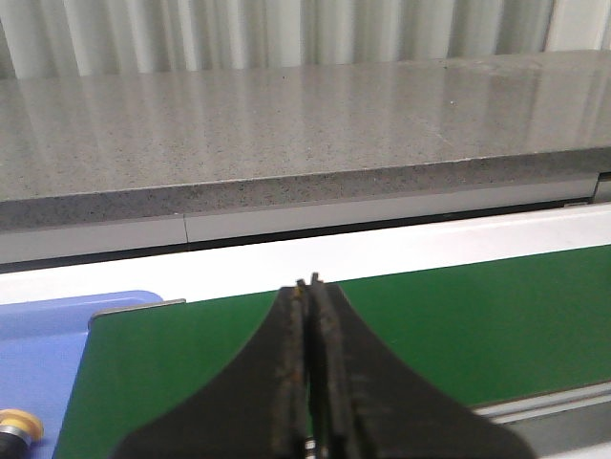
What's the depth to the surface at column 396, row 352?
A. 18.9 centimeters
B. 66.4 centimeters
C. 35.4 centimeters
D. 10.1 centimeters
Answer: C
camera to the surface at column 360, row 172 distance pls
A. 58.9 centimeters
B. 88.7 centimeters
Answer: A
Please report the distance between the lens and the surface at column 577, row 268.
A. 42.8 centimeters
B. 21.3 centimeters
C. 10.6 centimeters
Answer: A
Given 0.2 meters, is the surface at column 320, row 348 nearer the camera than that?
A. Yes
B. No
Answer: A
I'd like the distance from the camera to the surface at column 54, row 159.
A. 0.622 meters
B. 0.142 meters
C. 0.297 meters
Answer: A
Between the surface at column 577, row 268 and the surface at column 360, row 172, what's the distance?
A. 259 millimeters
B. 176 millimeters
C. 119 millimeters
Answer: A
